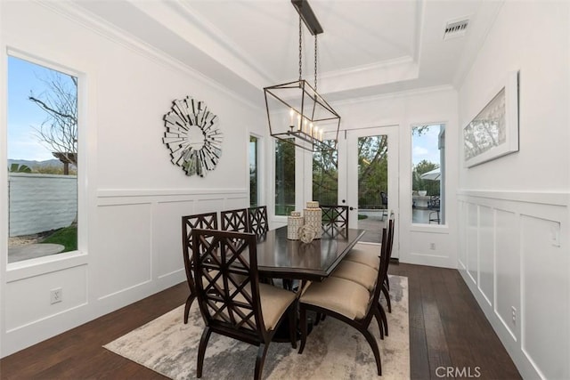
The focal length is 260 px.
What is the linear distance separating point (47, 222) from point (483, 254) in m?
3.96

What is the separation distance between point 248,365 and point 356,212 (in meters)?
3.25

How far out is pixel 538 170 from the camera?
1.52 meters

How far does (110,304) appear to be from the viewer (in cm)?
254

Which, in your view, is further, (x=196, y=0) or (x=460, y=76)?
(x=460, y=76)

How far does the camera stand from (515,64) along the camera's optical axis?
1.87 metres

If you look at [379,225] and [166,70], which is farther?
[379,225]

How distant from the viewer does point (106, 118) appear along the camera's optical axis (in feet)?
8.18

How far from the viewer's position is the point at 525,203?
1633mm

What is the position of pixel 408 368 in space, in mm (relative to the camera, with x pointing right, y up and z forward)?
(818, -1187, 1740)

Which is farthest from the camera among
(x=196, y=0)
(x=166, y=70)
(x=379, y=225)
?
(x=379, y=225)

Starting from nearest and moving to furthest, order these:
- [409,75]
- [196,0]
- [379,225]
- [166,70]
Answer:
[196,0] → [166,70] → [409,75] → [379,225]

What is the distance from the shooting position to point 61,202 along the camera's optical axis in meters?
2.29

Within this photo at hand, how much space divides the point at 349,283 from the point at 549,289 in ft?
3.69

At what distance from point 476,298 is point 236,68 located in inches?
153

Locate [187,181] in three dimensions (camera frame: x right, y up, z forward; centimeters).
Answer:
(-127, 10, 342)

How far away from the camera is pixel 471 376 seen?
1692 millimetres

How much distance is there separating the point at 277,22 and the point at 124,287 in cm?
316

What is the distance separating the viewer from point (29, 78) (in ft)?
6.90

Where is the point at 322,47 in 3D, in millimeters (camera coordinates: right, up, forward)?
(474, 1785, 3287)

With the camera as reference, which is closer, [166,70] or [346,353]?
[346,353]

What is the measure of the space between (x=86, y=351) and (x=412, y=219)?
4.22 meters

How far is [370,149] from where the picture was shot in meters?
4.46
